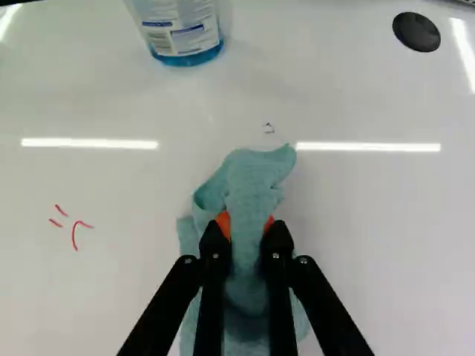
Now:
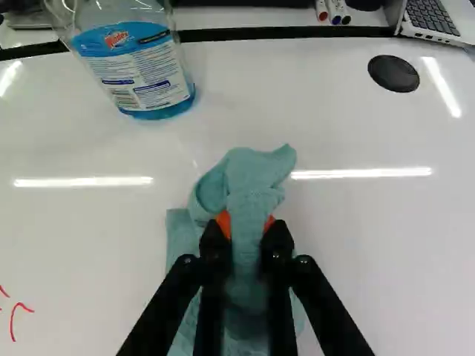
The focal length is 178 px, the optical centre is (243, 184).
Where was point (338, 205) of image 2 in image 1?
[348, 154]
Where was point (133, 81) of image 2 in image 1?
[171, 24]
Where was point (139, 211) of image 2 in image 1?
[176, 150]
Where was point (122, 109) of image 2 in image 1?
[156, 54]
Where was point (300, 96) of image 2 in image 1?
[324, 49]
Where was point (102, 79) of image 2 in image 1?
[143, 20]
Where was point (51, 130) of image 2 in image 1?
[88, 73]
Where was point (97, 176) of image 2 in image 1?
[137, 117]
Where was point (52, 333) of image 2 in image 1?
[112, 240]
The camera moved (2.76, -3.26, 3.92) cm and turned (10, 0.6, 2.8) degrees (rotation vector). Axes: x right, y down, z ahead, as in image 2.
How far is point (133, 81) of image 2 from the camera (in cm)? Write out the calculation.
Same point in image 1: (171, 24)
Lens distortion: small
Without the rotation = (171, 24) rotated by (-10, -0.6, -2.8) degrees = (172, 76)
Shift in x = 172 - 133 = 39 px
Pixels from centre = 172 - 243 = -71 px
Depth = (focal length × move right - pixels from centre × move ahead) / shift = (178 × 2.76 - (-71) × 3.92) / 39 = (491.28 - (-278.32)) / 39 = 769.6 / 39 = 19.7 cm
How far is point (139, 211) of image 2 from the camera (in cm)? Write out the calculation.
Same point in image 1: (176, 150)
Lens distortion: small
Without the rotation = (176, 150) rotated by (-10, -0.6, -2.8) degrees = (174, 185)
Shift in x = 174 - 139 = 35 px
Pixels from centre = 174 - 243 = -69 px
Depth = (focal length × move right - pixels from centre × move ahead) / shift = (178 × 2.76 - (-69) × 3.92) / 35 = (491.28 - (-270.48)) / 35 = 761.76 / 35 = 21.8 cm
